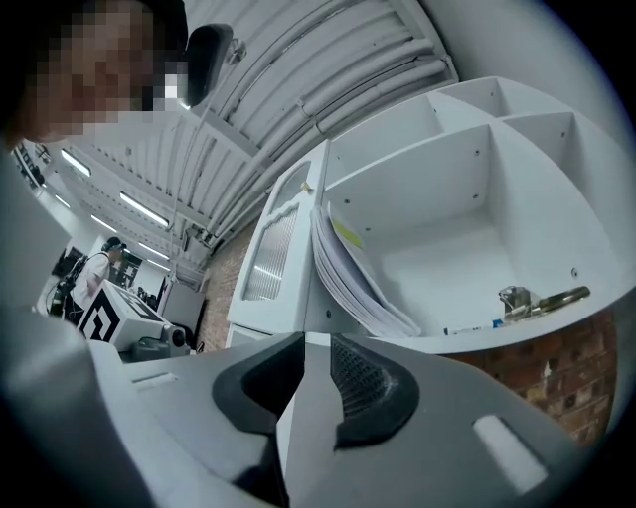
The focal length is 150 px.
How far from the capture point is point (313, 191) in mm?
343

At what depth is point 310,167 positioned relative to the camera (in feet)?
1.46

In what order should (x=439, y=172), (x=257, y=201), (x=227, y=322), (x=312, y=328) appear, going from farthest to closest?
(x=257, y=201) → (x=227, y=322) → (x=439, y=172) → (x=312, y=328)

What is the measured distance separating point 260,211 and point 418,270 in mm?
1886

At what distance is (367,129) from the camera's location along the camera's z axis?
0.43m

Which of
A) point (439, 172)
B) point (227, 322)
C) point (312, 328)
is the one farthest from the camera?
point (227, 322)

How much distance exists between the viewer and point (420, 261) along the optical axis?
35.9cm

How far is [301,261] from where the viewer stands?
252 millimetres

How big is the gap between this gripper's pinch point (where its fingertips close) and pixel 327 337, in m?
0.09

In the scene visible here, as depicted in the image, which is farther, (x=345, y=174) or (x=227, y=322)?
(x=227, y=322)

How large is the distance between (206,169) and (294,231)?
91.14 inches

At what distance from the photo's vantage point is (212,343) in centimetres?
121.0

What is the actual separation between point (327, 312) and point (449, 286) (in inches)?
11.79

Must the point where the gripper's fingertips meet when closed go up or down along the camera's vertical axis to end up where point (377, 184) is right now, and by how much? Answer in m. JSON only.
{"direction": "up", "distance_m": 0.217}

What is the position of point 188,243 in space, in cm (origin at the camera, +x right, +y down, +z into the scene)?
(-310.7, -30.2, 295.1)

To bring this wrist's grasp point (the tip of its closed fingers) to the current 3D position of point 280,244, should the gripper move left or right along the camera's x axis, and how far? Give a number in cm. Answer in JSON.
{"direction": "left", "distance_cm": 8.2}

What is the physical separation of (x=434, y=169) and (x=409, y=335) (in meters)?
0.33

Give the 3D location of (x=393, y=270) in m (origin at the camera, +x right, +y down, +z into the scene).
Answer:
(0.213, 0.041, 0.402)

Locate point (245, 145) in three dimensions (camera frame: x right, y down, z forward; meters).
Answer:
(-0.762, -1.173, 1.292)

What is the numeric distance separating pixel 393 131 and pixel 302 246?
1.759ft

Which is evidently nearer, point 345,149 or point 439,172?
point 439,172

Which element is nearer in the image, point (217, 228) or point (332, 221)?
point (332, 221)

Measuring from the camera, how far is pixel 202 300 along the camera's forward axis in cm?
184.4

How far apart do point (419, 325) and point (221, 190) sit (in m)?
2.70

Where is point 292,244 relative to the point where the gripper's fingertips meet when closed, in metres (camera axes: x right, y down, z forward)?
(-0.044, -0.076, 0.193)

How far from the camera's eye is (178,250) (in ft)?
11.22

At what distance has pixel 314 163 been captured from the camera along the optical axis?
0.44 meters
